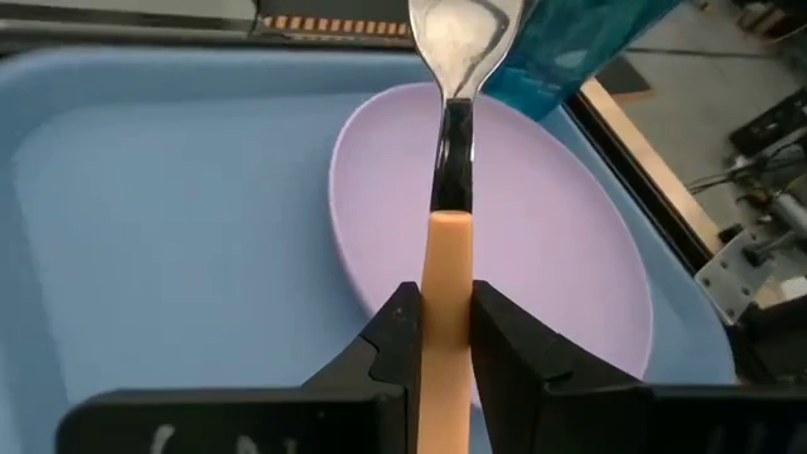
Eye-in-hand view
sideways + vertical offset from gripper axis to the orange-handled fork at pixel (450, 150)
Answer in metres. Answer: The gripper should go 0.001 metres right and 0.039 metres up.
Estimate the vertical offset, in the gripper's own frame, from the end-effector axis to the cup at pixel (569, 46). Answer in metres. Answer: In gripper coordinates, the vertical correction needed to align with the cup at pixel (569, 46) is 0.083 metres up.
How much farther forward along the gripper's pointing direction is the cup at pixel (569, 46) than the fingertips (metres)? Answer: I'd say 0.254 metres.
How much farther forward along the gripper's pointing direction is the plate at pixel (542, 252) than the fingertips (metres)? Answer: I'd say 0.190 metres.
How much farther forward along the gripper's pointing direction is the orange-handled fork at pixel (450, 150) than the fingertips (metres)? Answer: I'd say 0.006 metres.
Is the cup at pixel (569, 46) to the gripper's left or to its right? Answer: That's right.
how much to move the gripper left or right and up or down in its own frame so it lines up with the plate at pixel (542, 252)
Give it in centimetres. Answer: In the end effector's frame, pointing the fingers straight at the plate at pixel (542, 252) calls for a shift of 9.2 centimetres right and 6.6 centimetres down.
